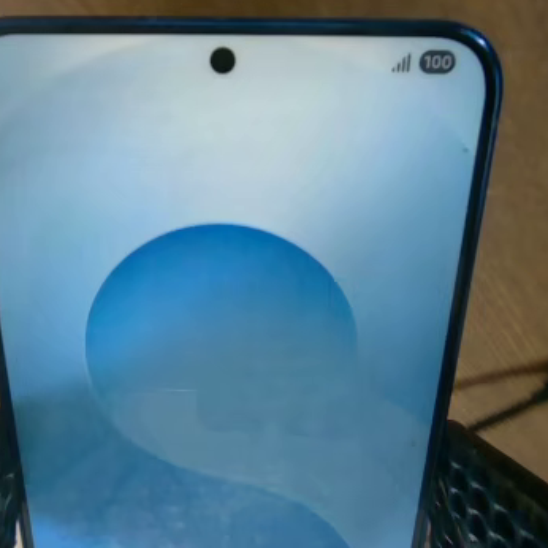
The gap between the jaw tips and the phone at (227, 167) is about 5.3 centimeters.
